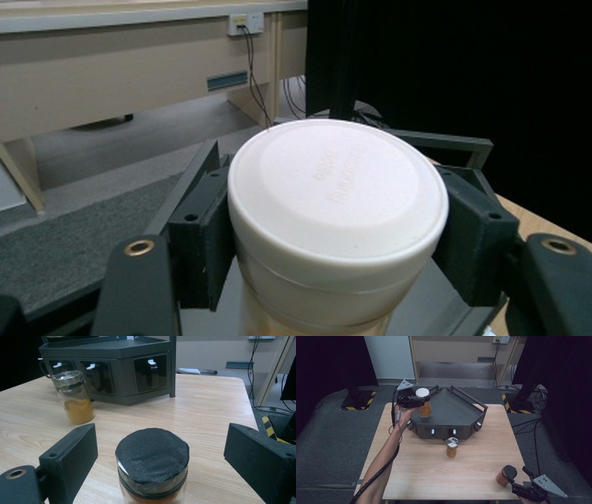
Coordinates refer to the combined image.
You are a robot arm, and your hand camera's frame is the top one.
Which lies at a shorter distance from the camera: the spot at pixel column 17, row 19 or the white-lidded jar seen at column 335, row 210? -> the white-lidded jar seen at column 335, row 210
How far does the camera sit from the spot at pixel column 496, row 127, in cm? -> 102.3cm
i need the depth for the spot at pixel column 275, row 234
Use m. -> 0.063m
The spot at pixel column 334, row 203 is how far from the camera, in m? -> 0.070m
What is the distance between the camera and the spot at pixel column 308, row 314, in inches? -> 2.8in
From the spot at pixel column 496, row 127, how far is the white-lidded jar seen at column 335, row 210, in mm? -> 1177mm
